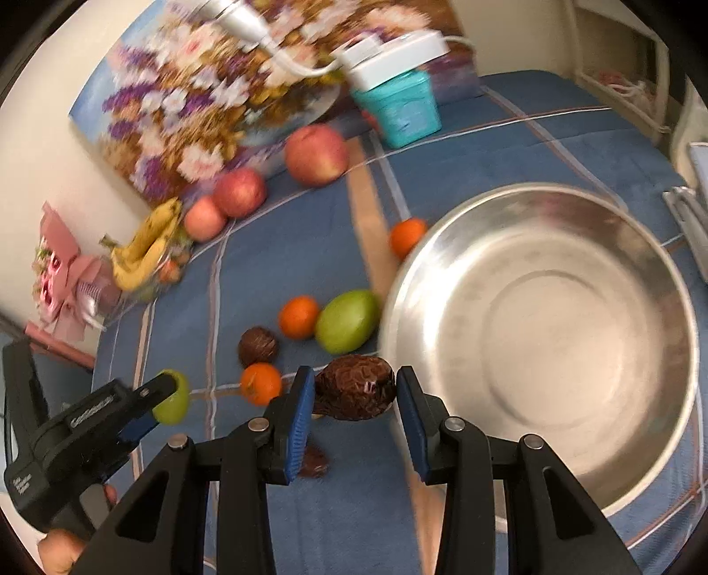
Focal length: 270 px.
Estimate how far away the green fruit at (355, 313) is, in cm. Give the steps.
True size ≈ 5.2 cm
Endpoints: (322, 347), (374, 295)
Size in the image = sqrt((374 - 322)^2 + (347 - 295)^2) = 74 px
Depth = focal length * true size / size in the image = 270 * 5.2 / 74 = 19.0 cm
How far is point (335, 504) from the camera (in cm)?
15.9
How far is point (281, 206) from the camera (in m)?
0.32
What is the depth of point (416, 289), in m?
0.18
